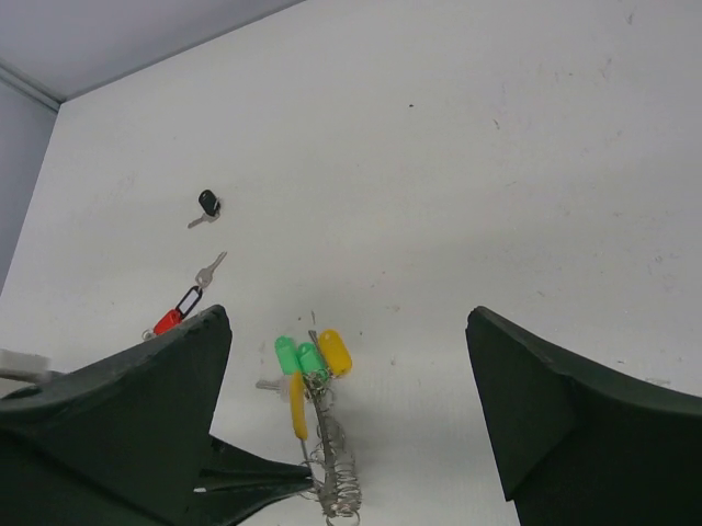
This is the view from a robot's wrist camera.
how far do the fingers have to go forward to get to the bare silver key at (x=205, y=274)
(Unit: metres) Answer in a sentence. Along where the gripper points, the separation between its tips and the bare silver key at (x=205, y=274) is 0.240 m.
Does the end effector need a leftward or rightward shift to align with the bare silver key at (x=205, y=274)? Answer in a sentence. With respect to the fingers, the bare silver key at (x=205, y=274) is located on the left.
